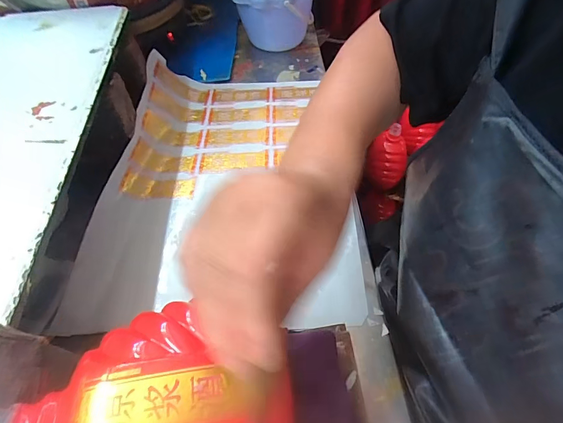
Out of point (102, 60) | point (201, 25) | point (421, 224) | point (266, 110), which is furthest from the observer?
point (201, 25)

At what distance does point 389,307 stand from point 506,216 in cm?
17.4

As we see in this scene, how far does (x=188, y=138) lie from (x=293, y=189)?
15.05 inches

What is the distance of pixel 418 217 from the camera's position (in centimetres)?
25.6

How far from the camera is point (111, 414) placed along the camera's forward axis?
0.190 m

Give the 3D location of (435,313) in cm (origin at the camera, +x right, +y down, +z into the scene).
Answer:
(10.5, 6.9, 23.4)

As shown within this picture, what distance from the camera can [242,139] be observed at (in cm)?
50.0

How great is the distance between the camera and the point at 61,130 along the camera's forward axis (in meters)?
0.342

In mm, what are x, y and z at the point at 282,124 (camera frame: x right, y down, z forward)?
(3, -130, 516)

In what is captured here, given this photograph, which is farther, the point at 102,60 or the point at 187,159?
the point at 187,159

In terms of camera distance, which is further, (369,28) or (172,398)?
(369,28)

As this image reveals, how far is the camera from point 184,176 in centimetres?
47.0

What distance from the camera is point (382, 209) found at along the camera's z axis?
936mm

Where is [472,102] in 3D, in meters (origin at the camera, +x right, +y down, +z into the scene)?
(0.130, -0.074, 0.224)

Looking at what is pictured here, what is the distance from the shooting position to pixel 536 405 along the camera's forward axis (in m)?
0.182

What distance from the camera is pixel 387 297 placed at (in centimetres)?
34.6

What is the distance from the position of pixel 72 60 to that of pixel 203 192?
0.666ft

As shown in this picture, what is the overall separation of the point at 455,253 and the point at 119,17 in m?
0.457

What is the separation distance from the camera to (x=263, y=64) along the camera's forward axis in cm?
60.1

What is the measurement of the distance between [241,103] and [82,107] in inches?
9.52

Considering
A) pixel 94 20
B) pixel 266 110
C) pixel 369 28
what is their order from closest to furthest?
pixel 369 28, pixel 94 20, pixel 266 110

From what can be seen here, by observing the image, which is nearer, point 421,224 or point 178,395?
point 178,395

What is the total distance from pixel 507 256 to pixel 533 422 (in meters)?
0.088
